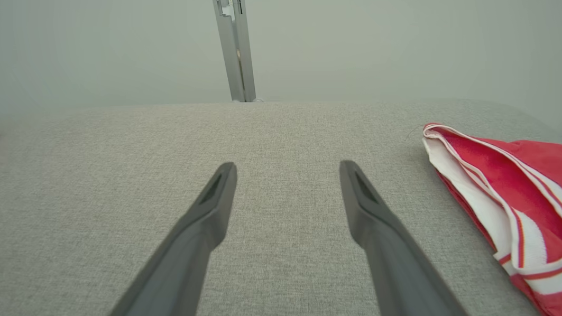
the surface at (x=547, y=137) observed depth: 32.8 cm
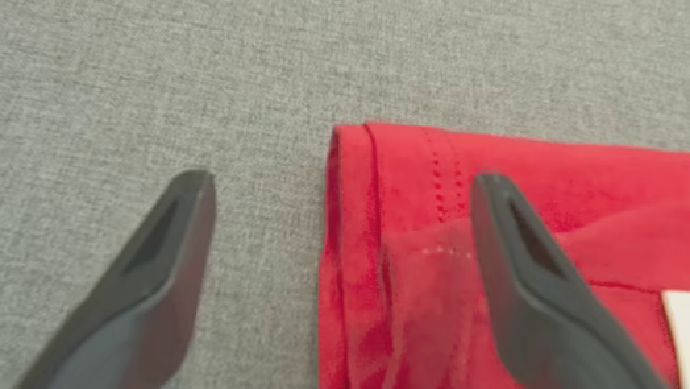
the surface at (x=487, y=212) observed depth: 9.4 cm
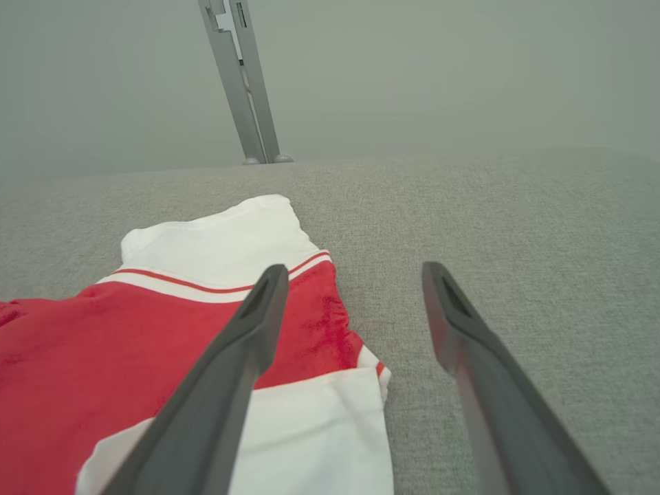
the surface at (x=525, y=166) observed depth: 33.0 cm
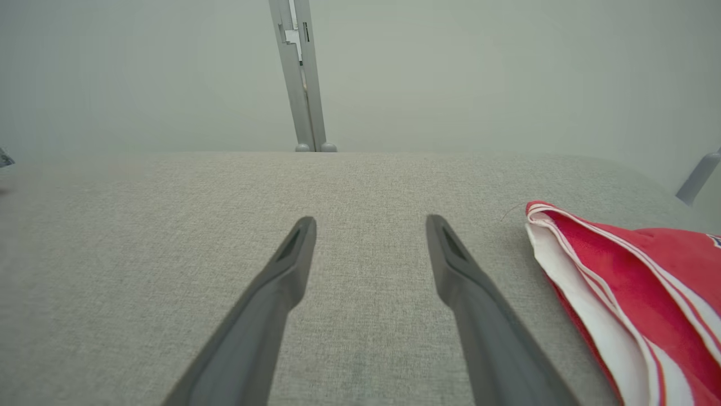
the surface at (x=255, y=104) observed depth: 66.8 cm
